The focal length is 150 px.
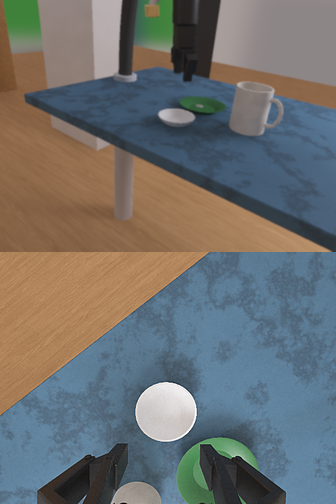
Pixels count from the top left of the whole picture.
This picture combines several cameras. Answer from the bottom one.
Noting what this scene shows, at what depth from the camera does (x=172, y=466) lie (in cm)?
27.3

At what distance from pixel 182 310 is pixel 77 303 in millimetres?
929

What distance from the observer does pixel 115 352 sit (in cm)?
24.9

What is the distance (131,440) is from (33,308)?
43.30 inches

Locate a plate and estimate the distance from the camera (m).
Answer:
(193, 473), 0.271 m

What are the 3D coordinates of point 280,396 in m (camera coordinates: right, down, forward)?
(0.195, 0.032, 0.263)

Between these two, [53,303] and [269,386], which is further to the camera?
[53,303]

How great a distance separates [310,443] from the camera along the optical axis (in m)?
0.27

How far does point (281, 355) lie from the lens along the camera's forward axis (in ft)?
0.84

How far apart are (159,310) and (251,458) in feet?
0.95

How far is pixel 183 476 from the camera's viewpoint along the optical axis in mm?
261

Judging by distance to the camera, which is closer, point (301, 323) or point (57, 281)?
point (301, 323)

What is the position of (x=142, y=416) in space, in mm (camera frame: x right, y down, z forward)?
(-42, 62, 247)

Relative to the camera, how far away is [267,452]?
27.4 centimetres

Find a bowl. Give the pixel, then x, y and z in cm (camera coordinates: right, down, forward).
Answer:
[166, 411], at (-0.3, 5.7, 25.7)

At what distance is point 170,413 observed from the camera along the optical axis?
258 mm

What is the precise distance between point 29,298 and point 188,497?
1.25 m

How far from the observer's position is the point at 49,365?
36.90 inches
